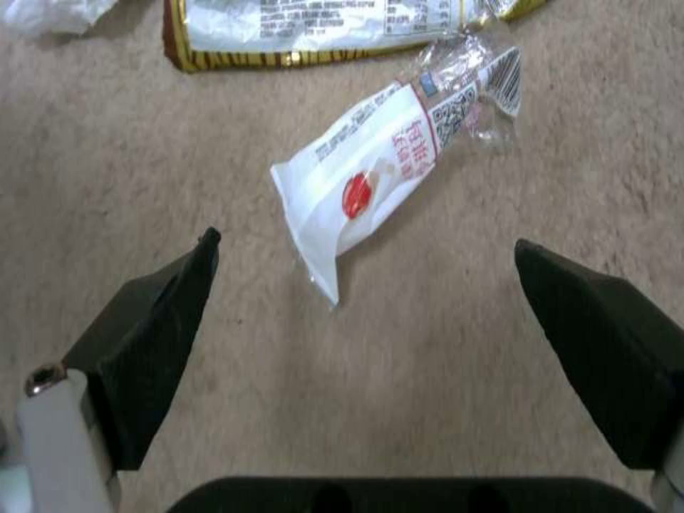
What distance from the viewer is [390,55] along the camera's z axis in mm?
171

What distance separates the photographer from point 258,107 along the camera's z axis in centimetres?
16.5

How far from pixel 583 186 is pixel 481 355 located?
0.235 ft

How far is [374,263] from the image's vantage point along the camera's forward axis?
0.147 metres

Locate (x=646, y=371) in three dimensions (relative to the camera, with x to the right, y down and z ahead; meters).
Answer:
(0.064, 0.018, 0.072)

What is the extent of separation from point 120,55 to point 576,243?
0.224 m

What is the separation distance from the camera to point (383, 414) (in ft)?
0.443

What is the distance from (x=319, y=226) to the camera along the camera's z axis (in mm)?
133

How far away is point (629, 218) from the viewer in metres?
0.143

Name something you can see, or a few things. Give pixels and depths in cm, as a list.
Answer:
- small white packet [363,179]: 13.1 cm

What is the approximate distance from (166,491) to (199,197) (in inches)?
3.63

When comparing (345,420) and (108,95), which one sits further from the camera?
(108,95)

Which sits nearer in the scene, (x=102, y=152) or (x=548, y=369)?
(x=548, y=369)

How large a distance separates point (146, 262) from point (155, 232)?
0.036 feet

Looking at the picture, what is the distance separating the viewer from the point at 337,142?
0.135 m

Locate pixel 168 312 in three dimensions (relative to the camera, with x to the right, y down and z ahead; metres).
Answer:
(-0.044, 0.010, 0.088)

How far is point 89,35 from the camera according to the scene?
17.8 centimetres
